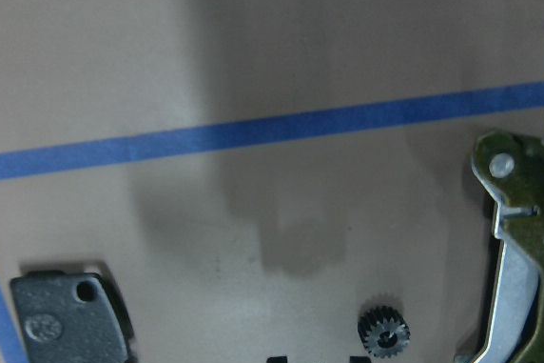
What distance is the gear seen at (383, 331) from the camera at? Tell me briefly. The camera sees the gear seen at (383, 331) at a depth of 19.6 centimeters.
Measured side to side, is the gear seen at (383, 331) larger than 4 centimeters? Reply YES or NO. NO.
